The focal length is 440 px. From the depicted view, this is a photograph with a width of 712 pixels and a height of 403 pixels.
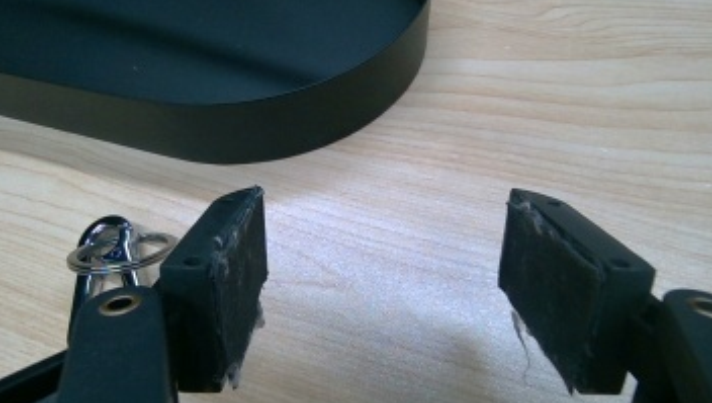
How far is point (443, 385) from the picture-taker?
0.12 meters

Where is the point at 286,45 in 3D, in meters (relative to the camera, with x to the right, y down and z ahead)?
(-0.032, -0.070, 0.198)

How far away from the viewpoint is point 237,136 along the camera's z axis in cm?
14.8

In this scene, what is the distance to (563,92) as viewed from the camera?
176mm

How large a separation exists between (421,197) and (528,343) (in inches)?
2.19

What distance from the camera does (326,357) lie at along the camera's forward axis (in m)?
0.12

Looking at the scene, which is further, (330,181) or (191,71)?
(191,71)

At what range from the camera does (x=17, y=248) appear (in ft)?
0.47

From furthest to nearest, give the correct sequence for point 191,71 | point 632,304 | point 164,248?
point 191,71 > point 164,248 > point 632,304

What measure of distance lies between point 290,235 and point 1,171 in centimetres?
11.8

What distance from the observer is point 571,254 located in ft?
0.24

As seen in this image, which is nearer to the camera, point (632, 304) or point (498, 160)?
point (632, 304)

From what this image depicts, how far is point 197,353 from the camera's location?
0.07 m

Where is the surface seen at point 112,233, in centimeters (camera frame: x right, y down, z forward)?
(-7.7, 1.0, 13.7)

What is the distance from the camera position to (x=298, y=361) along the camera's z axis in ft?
0.40

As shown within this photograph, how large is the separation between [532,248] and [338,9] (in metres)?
0.17

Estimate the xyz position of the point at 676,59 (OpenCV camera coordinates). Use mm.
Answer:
(133, -59, 184)

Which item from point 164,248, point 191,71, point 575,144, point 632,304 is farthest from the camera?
point 191,71

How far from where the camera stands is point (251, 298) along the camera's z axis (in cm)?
9.0

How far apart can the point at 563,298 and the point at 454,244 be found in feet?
0.21

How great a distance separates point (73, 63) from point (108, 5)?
4.6cm

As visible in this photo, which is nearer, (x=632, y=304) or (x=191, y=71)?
(x=632, y=304)

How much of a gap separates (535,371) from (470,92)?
0.11 meters
